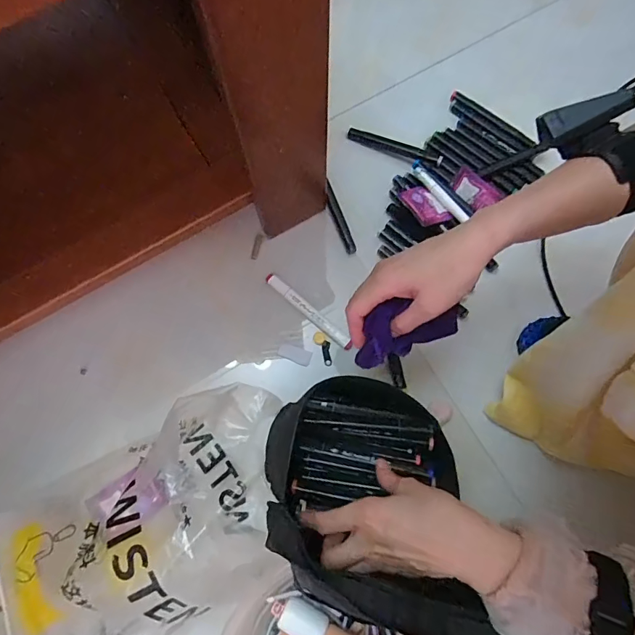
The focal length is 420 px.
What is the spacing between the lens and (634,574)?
31.2cm

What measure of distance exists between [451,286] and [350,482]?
0.775ft

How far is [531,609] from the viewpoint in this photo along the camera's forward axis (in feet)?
0.97

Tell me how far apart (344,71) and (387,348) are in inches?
25.98

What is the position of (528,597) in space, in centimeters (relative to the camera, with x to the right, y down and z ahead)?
(14.4, 19.2, 29.6)

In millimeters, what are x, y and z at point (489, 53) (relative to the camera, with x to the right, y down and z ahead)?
(305, -470, 752)

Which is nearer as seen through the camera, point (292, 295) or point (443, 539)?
point (443, 539)

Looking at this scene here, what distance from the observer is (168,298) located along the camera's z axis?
611 mm

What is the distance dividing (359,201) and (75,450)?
55.0cm

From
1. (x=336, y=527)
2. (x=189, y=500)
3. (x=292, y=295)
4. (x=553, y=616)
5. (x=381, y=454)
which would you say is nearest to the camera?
(x=553, y=616)

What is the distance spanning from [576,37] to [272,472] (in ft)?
2.94

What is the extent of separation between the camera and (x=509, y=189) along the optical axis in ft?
2.07

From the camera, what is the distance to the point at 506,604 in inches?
12.00

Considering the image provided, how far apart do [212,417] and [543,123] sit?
494 mm

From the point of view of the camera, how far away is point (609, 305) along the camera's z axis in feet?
0.94

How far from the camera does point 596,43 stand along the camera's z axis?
76.8cm

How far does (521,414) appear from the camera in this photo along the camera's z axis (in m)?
0.52

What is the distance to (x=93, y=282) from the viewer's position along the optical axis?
1.752ft

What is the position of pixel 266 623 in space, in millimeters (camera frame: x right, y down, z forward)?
(-60, 357, 499)

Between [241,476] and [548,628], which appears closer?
[548,628]

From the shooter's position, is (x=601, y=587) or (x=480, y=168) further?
(x=480, y=168)

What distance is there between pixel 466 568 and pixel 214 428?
34.5 cm

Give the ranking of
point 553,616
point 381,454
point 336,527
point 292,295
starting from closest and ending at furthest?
point 553,616
point 336,527
point 381,454
point 292,295
